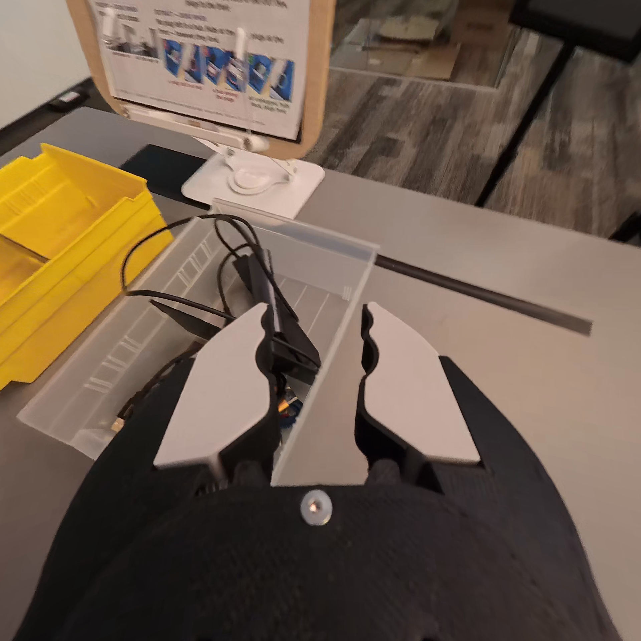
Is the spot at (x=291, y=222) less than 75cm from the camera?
yes
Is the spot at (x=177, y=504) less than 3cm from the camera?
no
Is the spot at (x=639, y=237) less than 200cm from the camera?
yes
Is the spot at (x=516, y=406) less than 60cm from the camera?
yes
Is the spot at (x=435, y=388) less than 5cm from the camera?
no
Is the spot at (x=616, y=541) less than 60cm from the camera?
yes
